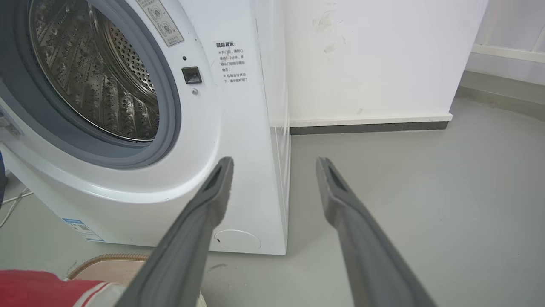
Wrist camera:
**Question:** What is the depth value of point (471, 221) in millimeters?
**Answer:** 566 millimeters

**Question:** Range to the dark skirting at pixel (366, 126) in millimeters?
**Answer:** 940 millimeters

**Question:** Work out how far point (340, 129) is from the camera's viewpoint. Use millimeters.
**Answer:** 968 millimeters

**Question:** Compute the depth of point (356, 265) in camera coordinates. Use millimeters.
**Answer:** 65 millimeters

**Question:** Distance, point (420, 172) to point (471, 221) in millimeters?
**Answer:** 208 millimeters

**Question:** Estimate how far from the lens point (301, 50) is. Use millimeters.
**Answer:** 795 millimeters

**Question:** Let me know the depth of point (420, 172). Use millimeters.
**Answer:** 731 millimeters

